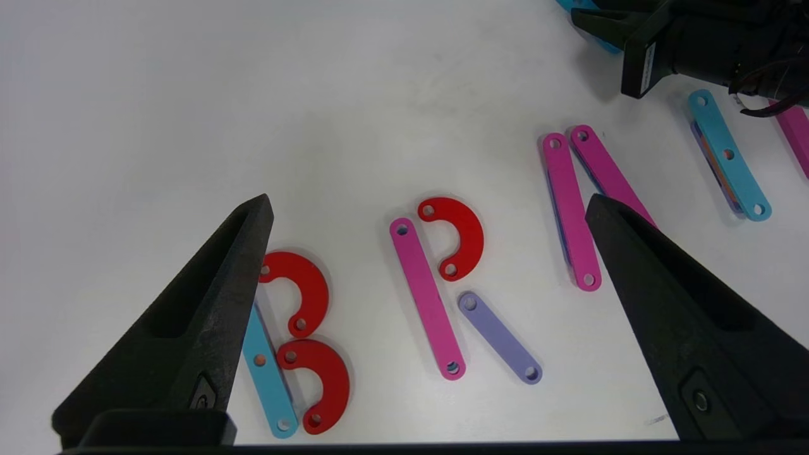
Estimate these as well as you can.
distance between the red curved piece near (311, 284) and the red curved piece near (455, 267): 4 in
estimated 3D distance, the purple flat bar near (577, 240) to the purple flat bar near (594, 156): 3 in
